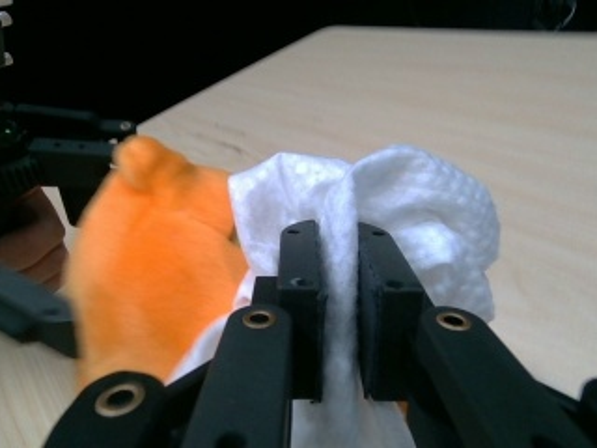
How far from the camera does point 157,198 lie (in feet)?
0.492

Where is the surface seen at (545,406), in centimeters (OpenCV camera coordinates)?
(3.0, 2.2, 4.9)

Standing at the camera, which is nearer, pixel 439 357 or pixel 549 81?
pixel 439 357

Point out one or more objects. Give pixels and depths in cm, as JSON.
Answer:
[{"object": "crumpled white wipe", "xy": [418, 210], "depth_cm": 10.4}]

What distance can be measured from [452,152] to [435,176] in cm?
23.7

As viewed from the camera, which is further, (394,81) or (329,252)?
(394,81)

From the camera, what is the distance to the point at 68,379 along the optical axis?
231 mm

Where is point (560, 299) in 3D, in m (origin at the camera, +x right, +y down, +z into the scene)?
(0.130, 0.038, 0.203)

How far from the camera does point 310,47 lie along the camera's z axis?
0.616 metres

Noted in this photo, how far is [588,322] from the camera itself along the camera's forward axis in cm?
19.1

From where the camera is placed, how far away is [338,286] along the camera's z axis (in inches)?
3.39

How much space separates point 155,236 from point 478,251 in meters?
0.104

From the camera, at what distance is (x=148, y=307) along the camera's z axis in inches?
4.91

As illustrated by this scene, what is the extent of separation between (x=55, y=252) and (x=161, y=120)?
35.5 centimetres

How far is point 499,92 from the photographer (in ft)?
1.245

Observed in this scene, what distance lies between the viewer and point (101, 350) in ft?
0.374

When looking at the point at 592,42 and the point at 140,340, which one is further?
the point at 592,42

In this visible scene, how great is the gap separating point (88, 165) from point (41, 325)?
8.1 cm
